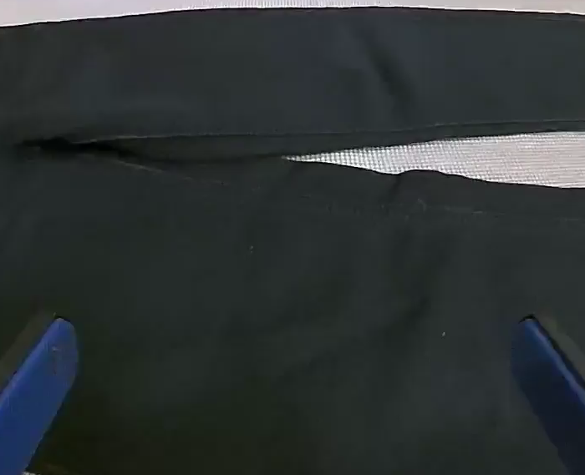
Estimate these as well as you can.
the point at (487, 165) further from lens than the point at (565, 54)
no

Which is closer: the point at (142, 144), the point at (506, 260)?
the point at (506, 260)

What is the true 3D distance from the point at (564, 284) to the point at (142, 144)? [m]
0.270m

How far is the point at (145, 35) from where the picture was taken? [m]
0.415m

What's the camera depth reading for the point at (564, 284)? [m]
0.262m

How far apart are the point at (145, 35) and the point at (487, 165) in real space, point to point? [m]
0.305m

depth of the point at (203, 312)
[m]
0.255m

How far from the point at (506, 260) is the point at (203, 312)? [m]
0.167m

